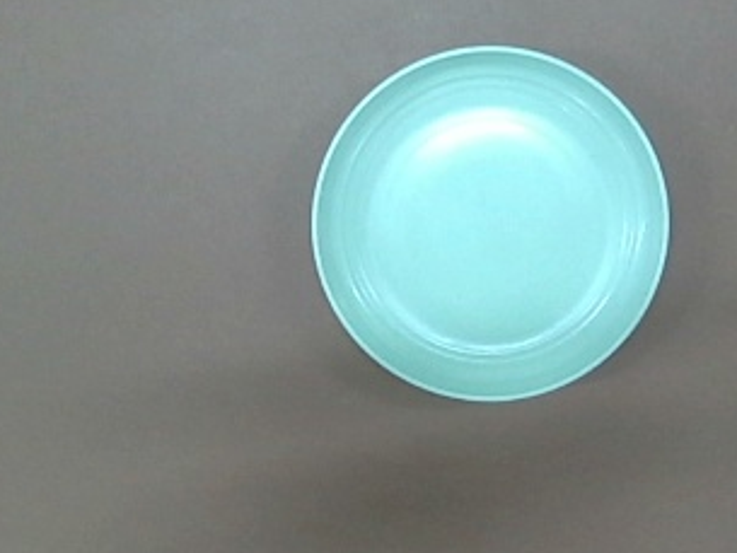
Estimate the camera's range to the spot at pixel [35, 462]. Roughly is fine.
58 cm

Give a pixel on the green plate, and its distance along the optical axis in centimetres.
[494, 223], 53 cm

